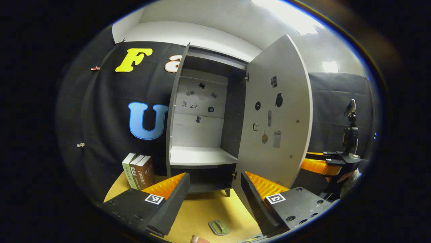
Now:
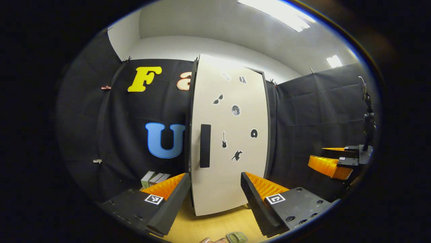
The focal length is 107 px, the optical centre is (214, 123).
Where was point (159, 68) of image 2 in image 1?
[150, 50]
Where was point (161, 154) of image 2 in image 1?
[142, 135]
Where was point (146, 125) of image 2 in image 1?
[130, 105]
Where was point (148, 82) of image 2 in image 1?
[136, 63]
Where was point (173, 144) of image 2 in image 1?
[155, 125]
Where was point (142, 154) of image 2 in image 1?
[123, 135]
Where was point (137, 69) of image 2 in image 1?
[128, 50]
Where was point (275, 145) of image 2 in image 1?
hidden
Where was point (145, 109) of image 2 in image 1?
[130, 89]
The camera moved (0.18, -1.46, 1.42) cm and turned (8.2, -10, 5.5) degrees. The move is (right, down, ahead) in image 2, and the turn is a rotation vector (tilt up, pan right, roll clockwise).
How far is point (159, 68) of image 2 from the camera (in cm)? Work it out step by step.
Same point in image 1: (150, 50)
Lens distortion: too large to triangulate
Estimated depth ≈ 81.1 cm
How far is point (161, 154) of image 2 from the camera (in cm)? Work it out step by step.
Same point in image 1: (142, 135)
Lens distortion: too large to triangulate
Estimated depth ≈ 74.7 cm
